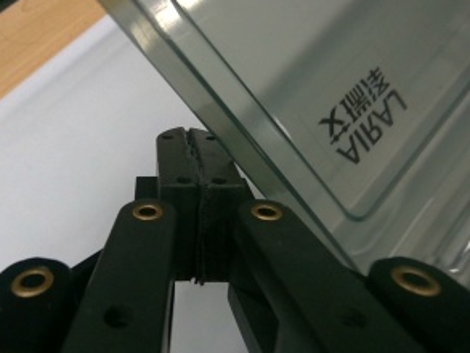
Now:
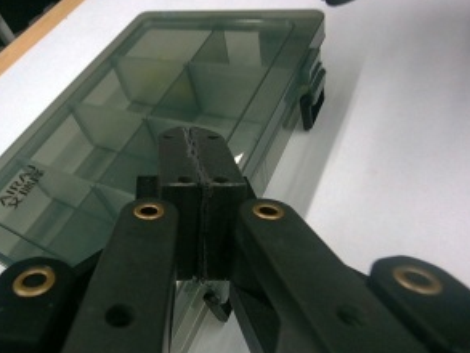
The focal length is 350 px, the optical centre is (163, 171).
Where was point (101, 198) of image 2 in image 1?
out of view
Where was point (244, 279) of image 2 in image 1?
on the gripper
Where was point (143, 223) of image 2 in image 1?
on the gripper
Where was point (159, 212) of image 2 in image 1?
on the gripper
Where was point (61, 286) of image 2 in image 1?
on the gripper
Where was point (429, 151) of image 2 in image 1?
out of view
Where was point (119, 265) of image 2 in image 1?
on the gripper
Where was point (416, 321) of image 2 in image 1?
on the gripper
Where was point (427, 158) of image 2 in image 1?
out of view
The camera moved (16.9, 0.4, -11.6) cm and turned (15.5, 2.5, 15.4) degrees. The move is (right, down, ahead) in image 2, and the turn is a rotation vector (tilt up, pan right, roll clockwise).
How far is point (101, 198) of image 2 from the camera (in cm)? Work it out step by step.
Match in image 1: out of view, so can't triangulate
Depth ~ 16.8 cm
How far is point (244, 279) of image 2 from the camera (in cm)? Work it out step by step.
Match in image 1: it moves with the camera, so can't triangulate
Depth ~ 8.2 cm
